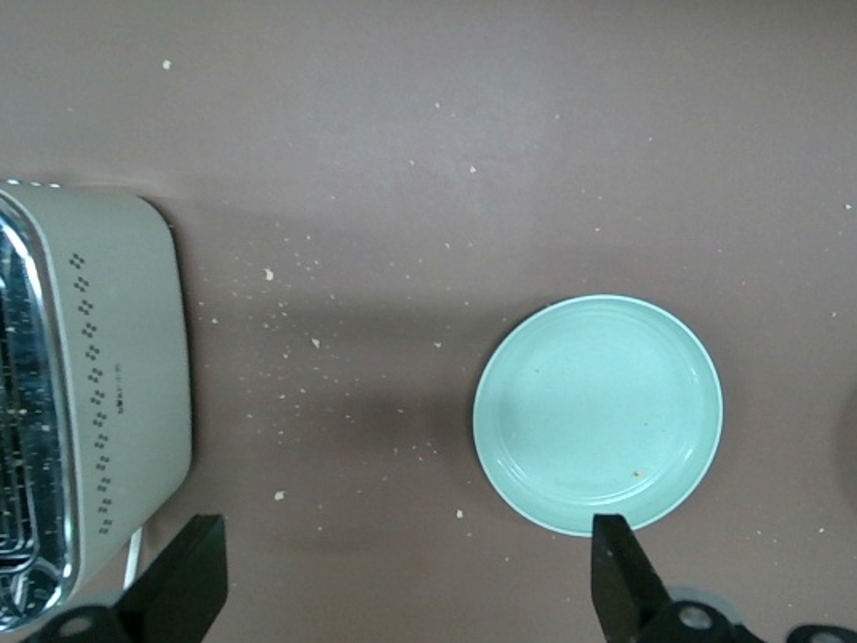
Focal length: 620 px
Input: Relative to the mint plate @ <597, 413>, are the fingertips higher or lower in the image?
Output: Lower
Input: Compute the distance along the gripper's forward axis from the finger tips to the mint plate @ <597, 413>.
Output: 33.9 centimeters
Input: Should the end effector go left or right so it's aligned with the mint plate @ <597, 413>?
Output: Right
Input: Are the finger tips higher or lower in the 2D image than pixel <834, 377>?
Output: Lower
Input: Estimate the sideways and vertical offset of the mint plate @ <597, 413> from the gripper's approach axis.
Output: Right by 13.1 centimeters, down by 6.6 centimeters
